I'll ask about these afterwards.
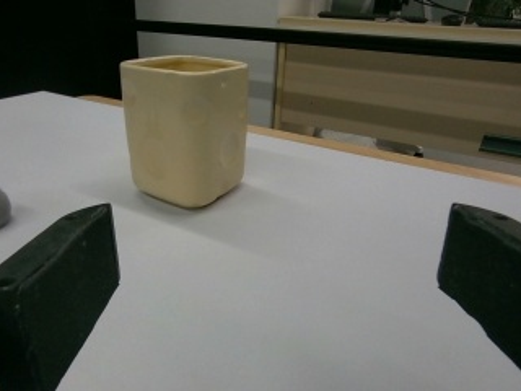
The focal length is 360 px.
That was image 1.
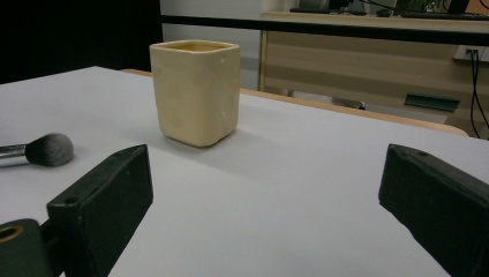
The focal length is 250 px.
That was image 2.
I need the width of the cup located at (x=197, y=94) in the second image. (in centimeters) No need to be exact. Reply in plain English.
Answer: Looks like 10 cm.
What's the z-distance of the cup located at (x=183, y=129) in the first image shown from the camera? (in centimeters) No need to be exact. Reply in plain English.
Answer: I'd estimate 25 cm.
